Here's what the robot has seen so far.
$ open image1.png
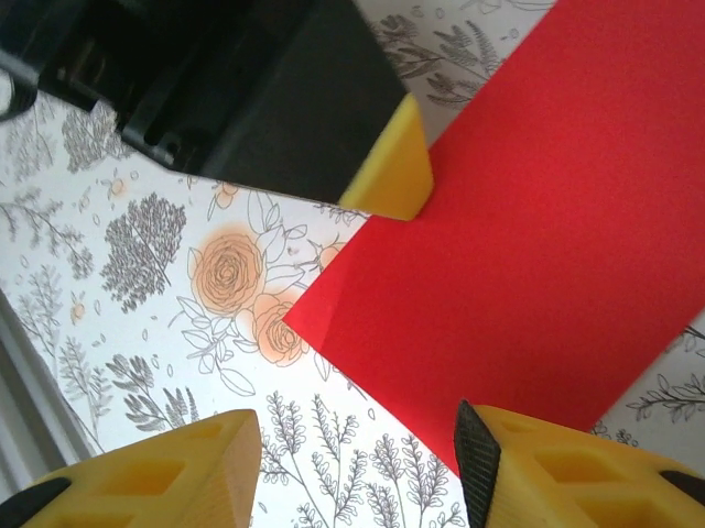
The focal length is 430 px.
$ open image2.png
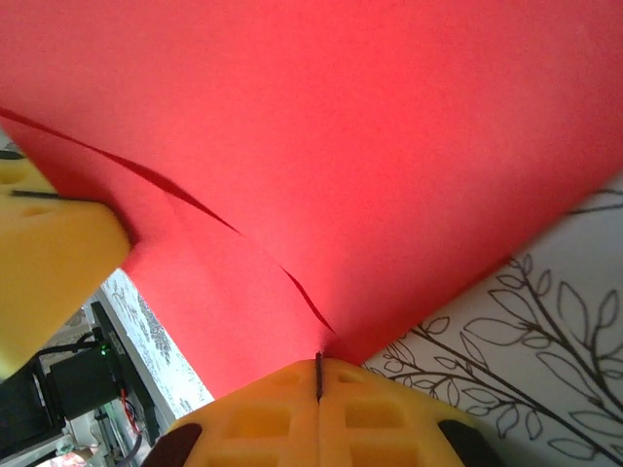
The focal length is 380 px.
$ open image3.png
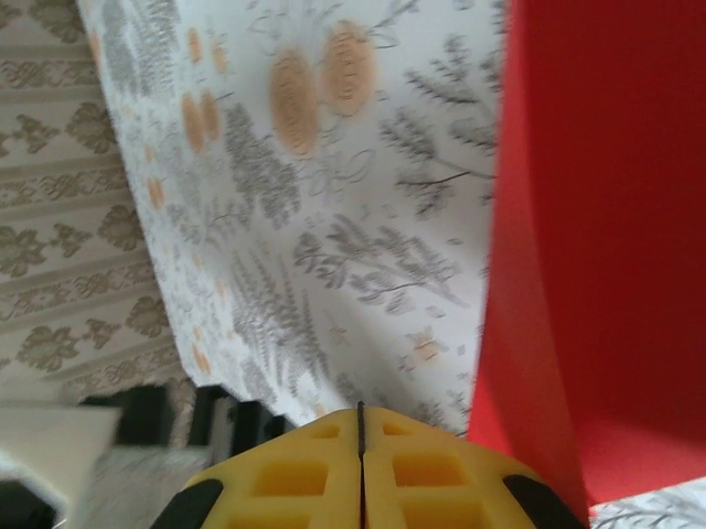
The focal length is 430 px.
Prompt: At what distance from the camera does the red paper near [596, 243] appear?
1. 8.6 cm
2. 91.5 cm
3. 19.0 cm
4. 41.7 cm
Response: 1. 8.6 cm

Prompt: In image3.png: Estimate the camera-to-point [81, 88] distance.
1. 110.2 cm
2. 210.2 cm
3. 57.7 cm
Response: 3. 57.7 cm

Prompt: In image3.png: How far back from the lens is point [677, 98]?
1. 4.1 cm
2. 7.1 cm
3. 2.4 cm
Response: 2. 7.1 cm

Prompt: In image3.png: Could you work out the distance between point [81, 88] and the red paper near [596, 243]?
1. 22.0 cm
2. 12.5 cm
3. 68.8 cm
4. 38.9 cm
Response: 3. 68.8 cm

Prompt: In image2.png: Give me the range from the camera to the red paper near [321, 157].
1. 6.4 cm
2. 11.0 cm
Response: 1. 6.4 cm

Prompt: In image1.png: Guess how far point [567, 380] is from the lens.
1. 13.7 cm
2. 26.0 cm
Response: 1. 13.7 cm

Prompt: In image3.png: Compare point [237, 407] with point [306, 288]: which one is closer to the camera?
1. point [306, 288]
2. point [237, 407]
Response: 2. point [237, 407]

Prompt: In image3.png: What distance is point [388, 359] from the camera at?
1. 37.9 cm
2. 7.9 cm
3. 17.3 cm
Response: 3. 17.3 cm

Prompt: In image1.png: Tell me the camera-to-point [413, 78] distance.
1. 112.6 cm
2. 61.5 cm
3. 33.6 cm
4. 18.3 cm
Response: 4. 18.3 cm

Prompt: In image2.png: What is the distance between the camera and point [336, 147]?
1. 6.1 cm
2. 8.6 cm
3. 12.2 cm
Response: 1. 6.1 cm

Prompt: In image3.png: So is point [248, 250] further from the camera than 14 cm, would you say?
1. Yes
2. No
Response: 1. Yes

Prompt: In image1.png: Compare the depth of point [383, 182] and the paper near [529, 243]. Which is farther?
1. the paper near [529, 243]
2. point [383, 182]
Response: 1. the paper near [529, 243]

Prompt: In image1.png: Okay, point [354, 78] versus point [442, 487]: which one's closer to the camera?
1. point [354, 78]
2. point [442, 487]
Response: 1. point [354, 78]

